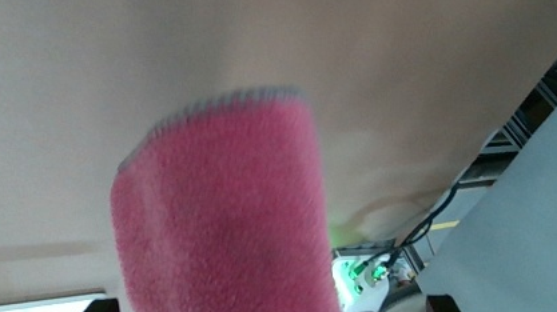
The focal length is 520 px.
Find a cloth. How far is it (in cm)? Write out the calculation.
Pixel: (234, 259)
Edges: (128, 294), (330, 257)
Apparent size = √((330 − 128)² + (294 − 257)²) = 205 px
True size ≈ 9.5 cm
Depth = focal length × true size ÷ apparent size = 520 × 9.5 ÷ 205 = 24.1 cm
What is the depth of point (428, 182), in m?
0.905
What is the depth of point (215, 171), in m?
0.235
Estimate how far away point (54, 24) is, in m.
0.451
